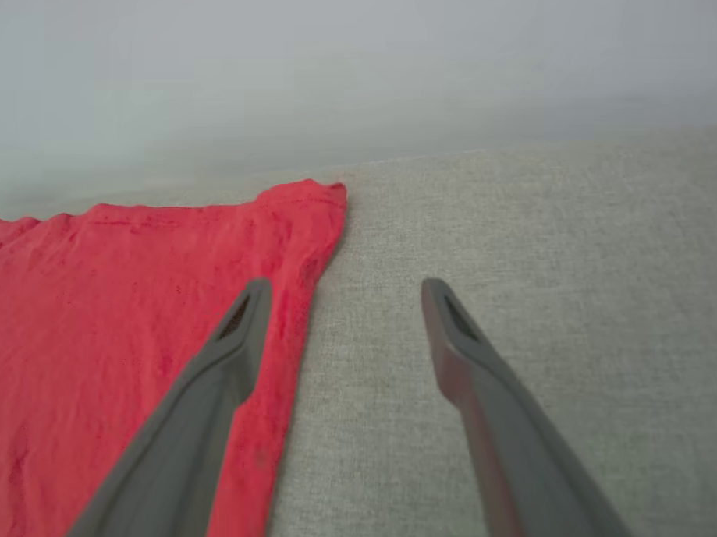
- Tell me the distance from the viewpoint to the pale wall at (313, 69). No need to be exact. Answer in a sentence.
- Its depth is about 367 mm.
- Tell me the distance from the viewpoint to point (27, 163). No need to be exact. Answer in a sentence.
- Its depth is about 510 mm.
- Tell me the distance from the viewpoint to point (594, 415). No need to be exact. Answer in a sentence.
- Its depth is about 158 mm.
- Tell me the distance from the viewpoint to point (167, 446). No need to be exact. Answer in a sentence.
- Its depth is about 61 mm.
